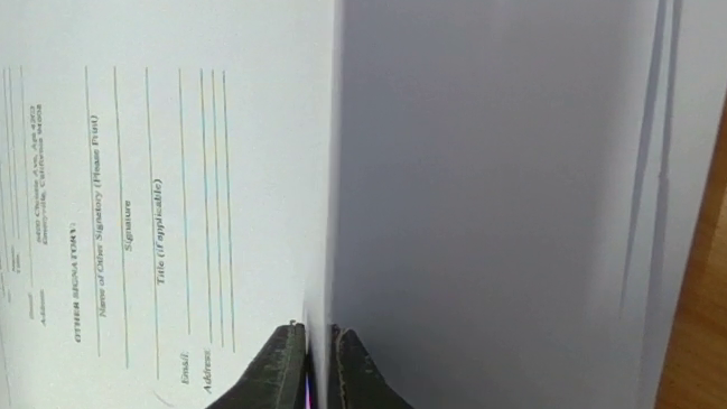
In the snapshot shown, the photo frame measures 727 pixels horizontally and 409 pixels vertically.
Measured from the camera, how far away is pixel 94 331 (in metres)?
0.24

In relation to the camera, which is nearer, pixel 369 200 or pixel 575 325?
pixel 575 325

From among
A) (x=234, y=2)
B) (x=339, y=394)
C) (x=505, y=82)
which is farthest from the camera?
(x=234, y=2)

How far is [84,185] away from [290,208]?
0.329 ft

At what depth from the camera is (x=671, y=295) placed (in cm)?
11.0

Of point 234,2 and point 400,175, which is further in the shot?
point 234,2

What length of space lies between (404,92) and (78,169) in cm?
13.9

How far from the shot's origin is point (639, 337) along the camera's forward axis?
0.375 feet

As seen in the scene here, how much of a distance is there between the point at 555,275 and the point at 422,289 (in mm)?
27

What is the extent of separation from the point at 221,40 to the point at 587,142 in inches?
3.80

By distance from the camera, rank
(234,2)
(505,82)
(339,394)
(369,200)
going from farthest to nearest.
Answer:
(234,2) > (369,200) > (505,82) > (339,394)

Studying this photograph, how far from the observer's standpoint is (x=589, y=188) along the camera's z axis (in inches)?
4.56

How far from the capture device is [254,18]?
0.17m

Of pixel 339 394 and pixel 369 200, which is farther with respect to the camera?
pixel 369 200

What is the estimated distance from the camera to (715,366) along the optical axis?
0.11 m

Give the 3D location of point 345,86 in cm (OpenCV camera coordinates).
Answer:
(-0.4, -2.3, 14.7)

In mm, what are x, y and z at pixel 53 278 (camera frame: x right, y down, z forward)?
(-114, 27, 256)

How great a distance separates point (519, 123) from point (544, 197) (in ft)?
0.04

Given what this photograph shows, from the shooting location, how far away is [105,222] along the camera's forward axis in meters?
0.23

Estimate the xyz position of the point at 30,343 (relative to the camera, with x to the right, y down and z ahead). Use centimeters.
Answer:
(-13.6, 5.6, 28.2)

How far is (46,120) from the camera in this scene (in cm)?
24.4

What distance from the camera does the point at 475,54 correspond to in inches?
4.97

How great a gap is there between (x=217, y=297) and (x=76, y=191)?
0.257 ft
